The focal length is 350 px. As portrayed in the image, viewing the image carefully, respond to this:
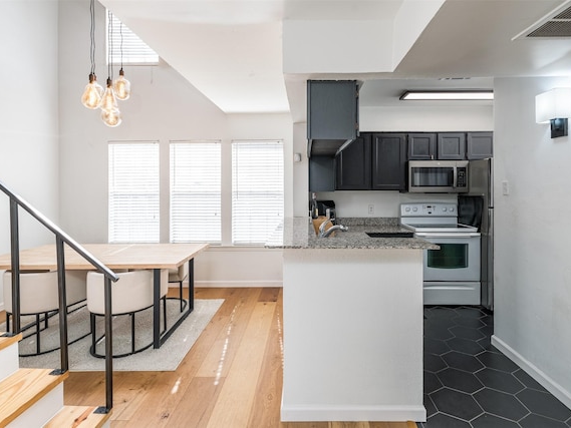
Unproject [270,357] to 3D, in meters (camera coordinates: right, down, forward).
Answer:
(-0.12, 1.16, 2.85)

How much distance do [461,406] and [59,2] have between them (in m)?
6.48

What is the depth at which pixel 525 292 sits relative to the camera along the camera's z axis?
8.56 feet

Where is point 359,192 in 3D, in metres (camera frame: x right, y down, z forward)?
(0.99, -0.28, 4.74)

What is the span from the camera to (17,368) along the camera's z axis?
1830 mm

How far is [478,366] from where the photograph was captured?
268 centimetres

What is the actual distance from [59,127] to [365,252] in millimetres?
4895

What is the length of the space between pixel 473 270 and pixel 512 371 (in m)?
1.67

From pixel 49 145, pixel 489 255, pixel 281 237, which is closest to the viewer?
pixel 281 237

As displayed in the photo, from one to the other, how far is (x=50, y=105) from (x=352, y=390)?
5.16 metres

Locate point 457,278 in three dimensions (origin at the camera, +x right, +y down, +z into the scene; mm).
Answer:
(1975, 740, 4108)

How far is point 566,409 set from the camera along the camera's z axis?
2133 mm

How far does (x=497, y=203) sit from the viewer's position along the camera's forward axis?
2961 mm

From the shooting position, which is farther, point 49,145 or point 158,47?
point 49,145

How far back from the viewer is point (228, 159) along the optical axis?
16.6 feet

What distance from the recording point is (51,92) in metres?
4.79

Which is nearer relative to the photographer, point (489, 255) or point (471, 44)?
point (471, 44)

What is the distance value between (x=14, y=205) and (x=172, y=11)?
4.77ft

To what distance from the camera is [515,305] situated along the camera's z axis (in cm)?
273

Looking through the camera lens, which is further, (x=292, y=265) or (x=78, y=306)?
(x=78, y=306)

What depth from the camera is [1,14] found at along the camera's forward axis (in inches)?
155

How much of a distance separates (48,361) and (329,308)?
7.56ft

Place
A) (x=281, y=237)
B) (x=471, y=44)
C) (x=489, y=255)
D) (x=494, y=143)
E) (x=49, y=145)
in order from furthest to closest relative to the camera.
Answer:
(x=49, y=145)
(x=489, y=255)
(x=494, y=143)
(x=281, y=237)
(x=471, y=44)
